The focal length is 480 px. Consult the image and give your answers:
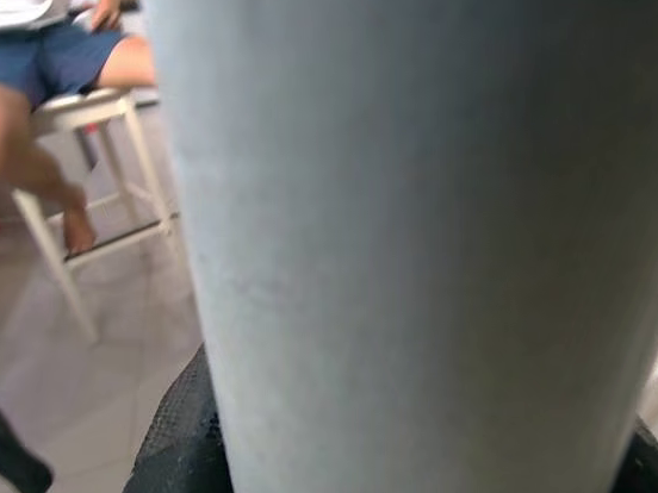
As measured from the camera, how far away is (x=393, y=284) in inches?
1.85

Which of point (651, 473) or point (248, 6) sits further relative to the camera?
point (651, 473)

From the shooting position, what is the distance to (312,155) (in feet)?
0.143

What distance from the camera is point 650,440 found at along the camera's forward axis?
2.62 inches

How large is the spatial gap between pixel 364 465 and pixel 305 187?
0.113 feet

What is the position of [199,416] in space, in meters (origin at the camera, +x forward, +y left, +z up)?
(0.066, 0.017, -0.023)

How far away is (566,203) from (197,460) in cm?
5.2

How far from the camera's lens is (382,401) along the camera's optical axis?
0.175 feet

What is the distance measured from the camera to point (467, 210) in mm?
43

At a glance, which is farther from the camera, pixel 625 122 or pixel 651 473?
pixel 651 473

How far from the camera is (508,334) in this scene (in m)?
0.049

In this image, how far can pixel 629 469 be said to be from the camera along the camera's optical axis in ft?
0.212

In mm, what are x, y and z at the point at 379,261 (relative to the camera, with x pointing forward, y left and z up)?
(46, -5, -1)

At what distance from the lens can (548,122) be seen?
41 mm

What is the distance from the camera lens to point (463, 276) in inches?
1.81

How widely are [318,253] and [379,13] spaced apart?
0.072 ft

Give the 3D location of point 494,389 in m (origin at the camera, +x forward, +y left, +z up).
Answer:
(0.052, -0.018, -0.015)

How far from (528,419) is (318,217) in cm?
3.3

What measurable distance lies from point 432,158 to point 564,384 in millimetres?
30
